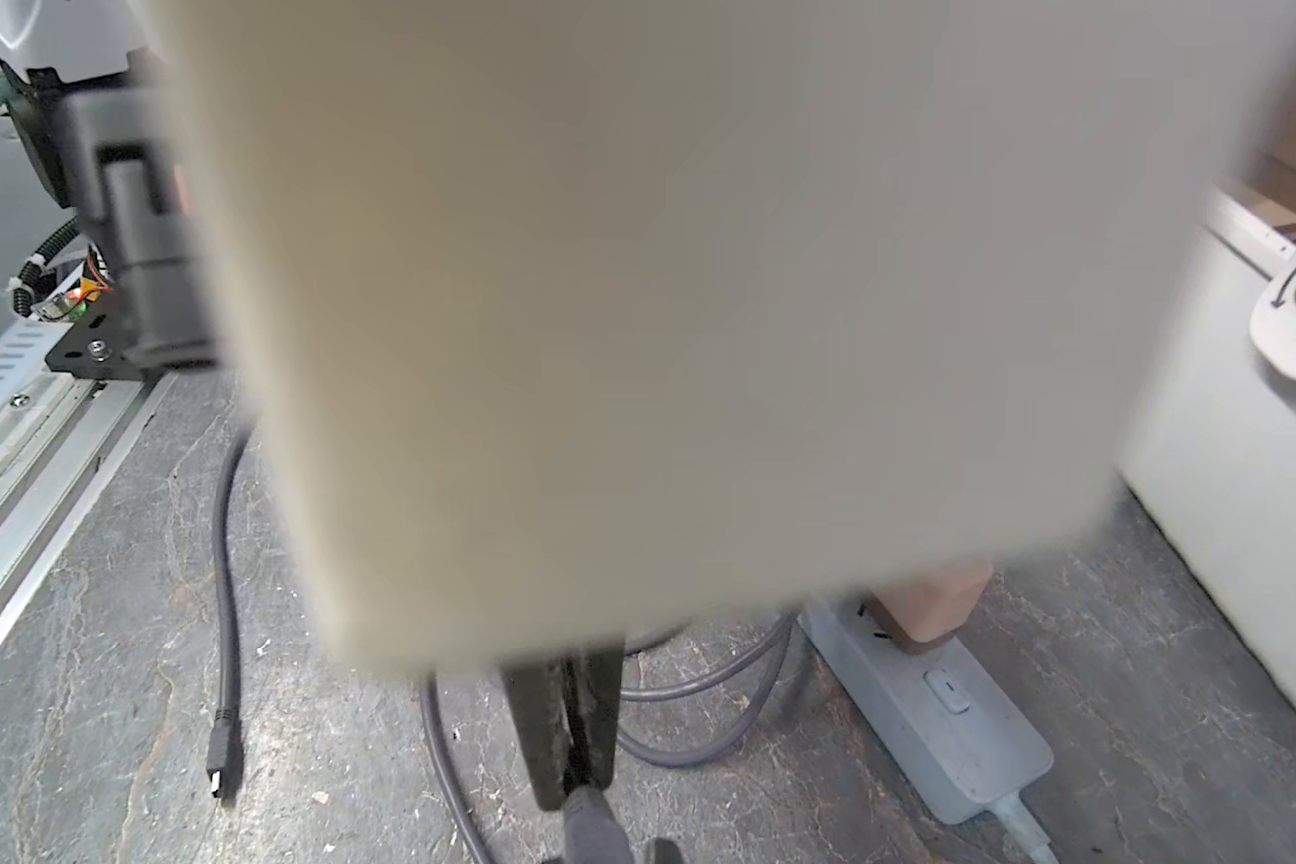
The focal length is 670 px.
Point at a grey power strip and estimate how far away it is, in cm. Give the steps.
Pixel: (960, 738)
Edge pixels: (873, 727), (973, 657)
Apparent size = sqrt((973 - 873)^2 + (727 - 657)^2) = 122 px
Real size: about 4.9 cm
Distance from the camera = focal length * real size / apparent size = 670 * 4.9 / 122 = 26.9 cm
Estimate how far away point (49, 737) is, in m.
0.272
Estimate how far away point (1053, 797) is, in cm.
26.8
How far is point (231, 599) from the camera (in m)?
0.316
